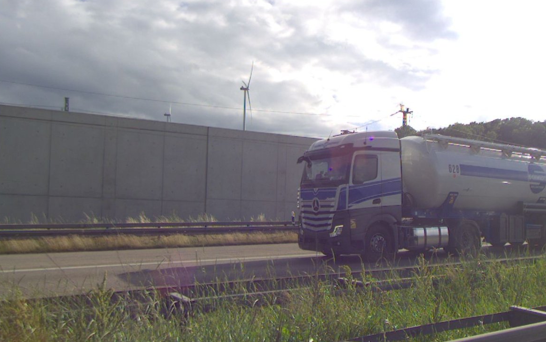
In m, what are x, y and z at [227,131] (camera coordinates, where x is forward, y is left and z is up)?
(26.87, 2.57, 2.16)

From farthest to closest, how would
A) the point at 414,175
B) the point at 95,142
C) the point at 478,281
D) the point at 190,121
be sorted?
the point at 190,121
the point at 95,142
the point at 414,175
the point at 478,281

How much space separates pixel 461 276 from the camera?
5259mm

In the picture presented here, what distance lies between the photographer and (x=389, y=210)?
1343 cm

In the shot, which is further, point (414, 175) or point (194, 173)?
point (194, 173)

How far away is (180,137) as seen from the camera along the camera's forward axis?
2547 cm

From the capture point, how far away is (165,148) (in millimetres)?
25000

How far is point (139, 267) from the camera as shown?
1113cm

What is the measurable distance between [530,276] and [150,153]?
21283 millimetres

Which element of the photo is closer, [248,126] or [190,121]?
[190,121]

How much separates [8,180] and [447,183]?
61.6 feet

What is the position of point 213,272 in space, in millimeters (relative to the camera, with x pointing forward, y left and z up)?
(10131, 1303, -2151)

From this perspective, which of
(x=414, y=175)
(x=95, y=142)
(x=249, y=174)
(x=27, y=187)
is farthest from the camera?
(x=249, y=174)

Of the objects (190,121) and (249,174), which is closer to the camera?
(190,121)

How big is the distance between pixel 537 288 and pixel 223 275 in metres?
6.06

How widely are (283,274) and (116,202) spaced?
1584cm

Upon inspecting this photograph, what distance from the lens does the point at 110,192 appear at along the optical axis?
924 inches

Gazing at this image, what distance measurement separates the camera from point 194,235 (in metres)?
20.1

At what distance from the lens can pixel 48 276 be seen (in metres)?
9.47

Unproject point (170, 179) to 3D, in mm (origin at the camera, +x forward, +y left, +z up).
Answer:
(25052, 5474, -461)

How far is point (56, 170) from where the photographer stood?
22.3 m

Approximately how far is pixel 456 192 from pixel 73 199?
17.4m

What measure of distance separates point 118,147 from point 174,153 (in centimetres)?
290
